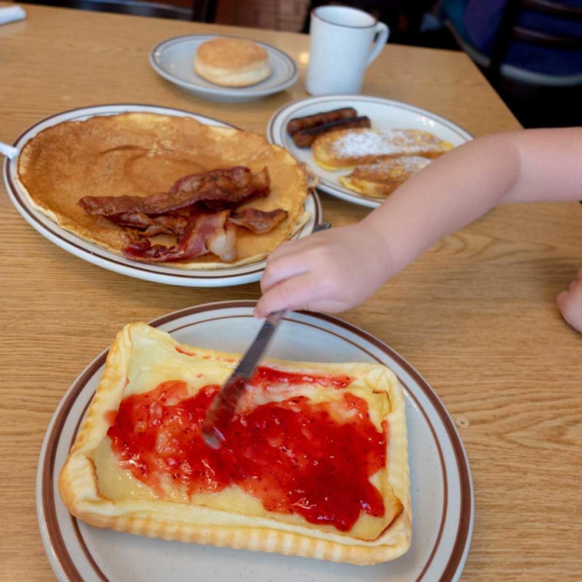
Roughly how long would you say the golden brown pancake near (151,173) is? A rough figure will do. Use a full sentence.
The object referred to as the golden brown pancake near (151,173) is roughly 0.25 meters long.
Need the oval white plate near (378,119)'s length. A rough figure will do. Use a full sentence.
Measured along its longest side, the oval white plate near (378,119) is about 0.22 meters.
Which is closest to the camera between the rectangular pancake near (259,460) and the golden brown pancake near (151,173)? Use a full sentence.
From the camera's viewpoint, the closer of the rectangular pancake near (259,460) and the golden brown pancake near (151,173) is the rectangular pancake.
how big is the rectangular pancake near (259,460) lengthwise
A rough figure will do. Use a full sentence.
At full length, the rectangular pancake near (259,460) measures close to 0.21 meters.
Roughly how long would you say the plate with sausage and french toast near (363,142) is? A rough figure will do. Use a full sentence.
The object referred to as the plate with sausage and french toast near (363,142) is roughly 0.21 meters long.
